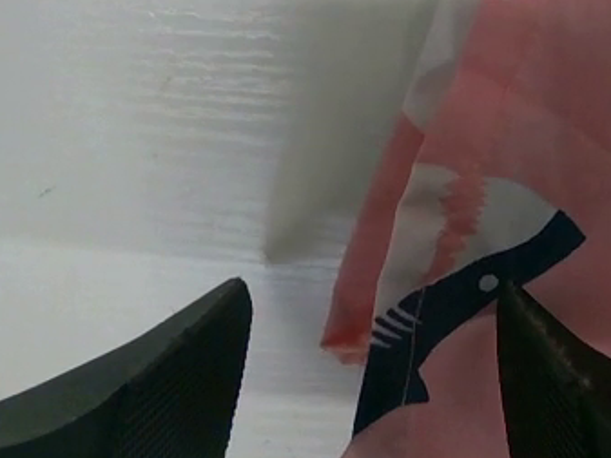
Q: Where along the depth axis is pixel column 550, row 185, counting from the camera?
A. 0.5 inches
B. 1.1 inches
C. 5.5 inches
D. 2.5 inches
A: C
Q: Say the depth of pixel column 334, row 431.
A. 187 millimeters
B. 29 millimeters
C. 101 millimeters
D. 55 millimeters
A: A
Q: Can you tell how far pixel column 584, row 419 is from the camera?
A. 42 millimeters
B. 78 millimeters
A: B
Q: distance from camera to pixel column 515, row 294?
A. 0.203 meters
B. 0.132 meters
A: B
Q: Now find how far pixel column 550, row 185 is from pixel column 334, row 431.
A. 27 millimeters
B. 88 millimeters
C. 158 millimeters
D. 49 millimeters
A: B
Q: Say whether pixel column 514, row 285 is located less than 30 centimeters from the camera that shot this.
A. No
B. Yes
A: B
